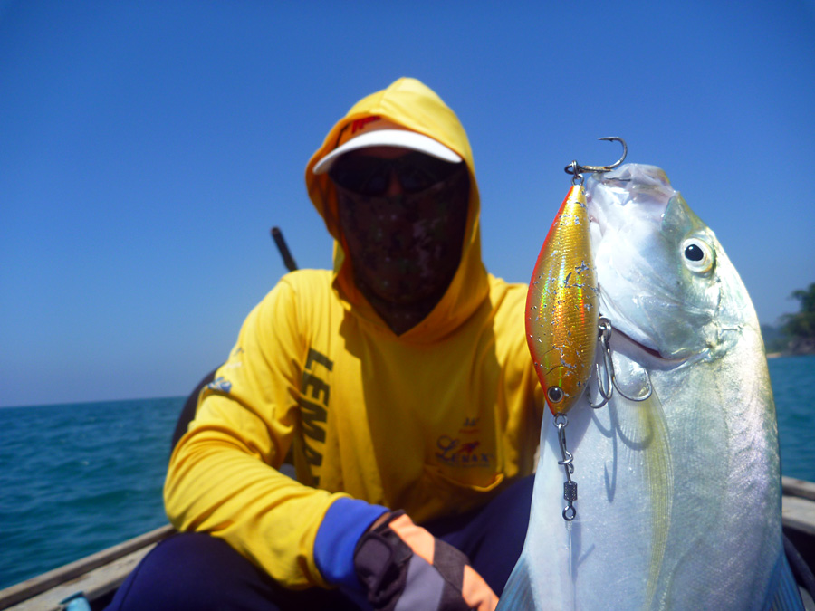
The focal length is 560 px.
The z-distance from the camera to the face mask is 69.5 centimetres.
The true width of the face mask is 16.2 centimetres.
In camera coordinates, the yellow long-sleeve shirt @ (360,394) has a depth of 69.1 centimetres.
Taking its longest dimension, the black sunglasses measures about 16.7 centimetres.
The direct distance between the yellow long-sleeve shirt @ (360,394) and the white visor cap @ (389,140) works out to 30.9 centimetres.
